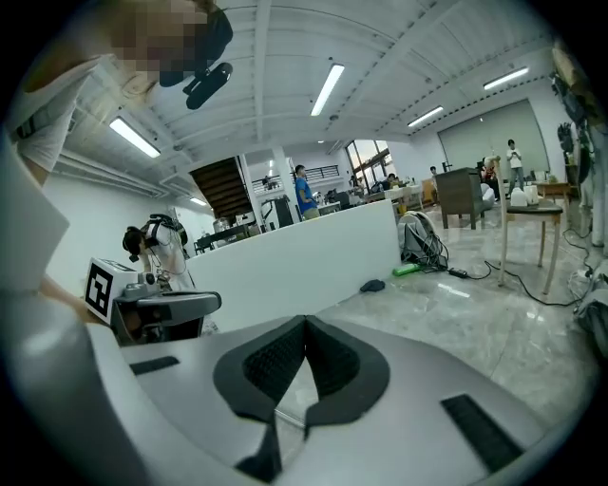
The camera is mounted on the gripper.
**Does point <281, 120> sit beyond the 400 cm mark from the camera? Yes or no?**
no

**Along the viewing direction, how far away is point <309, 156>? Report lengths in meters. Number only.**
5.061

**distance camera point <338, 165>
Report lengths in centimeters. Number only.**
539.8

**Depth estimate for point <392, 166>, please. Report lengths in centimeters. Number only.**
506.8

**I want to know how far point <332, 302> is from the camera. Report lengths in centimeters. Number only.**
89.2

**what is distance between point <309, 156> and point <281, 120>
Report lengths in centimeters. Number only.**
265.1

